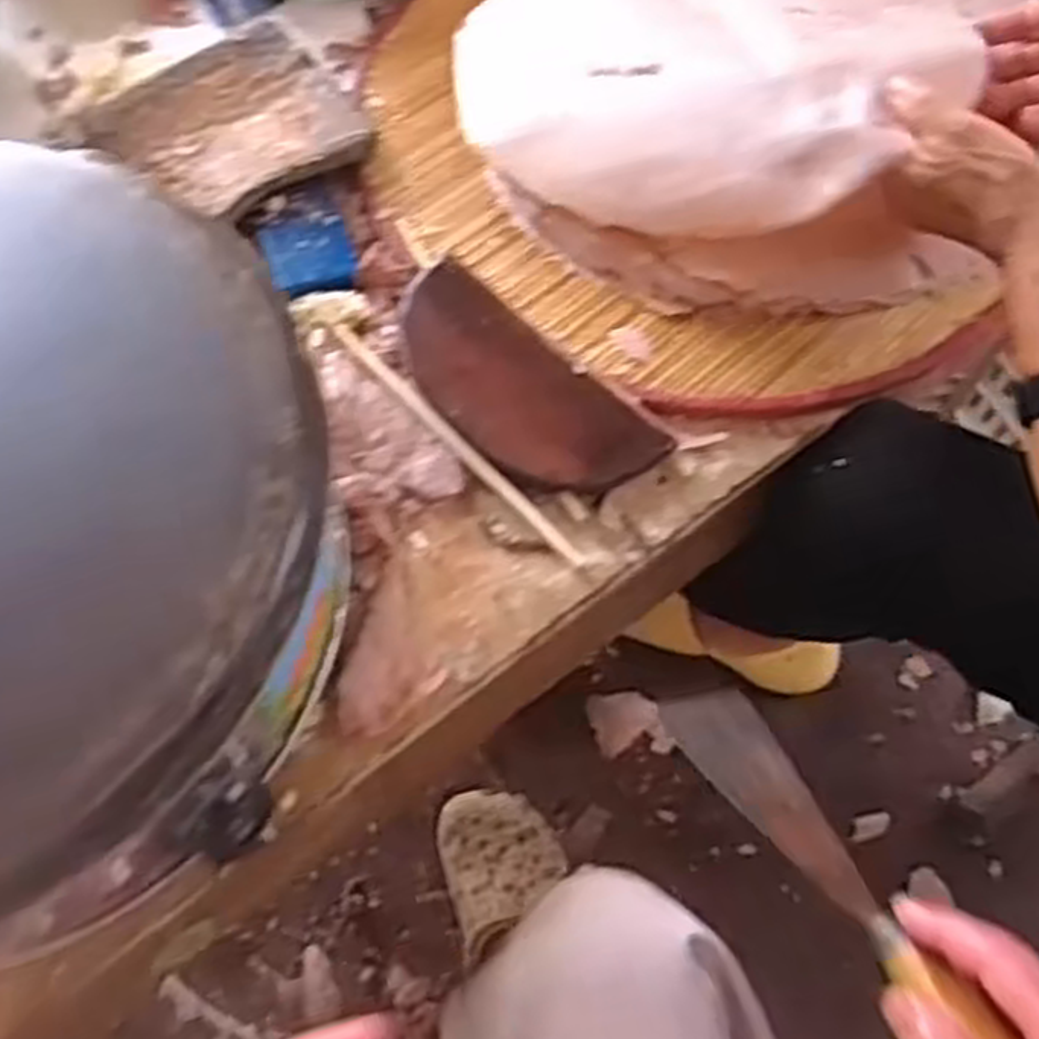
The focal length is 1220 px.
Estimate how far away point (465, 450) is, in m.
0.657
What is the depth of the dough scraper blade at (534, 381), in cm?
66.4
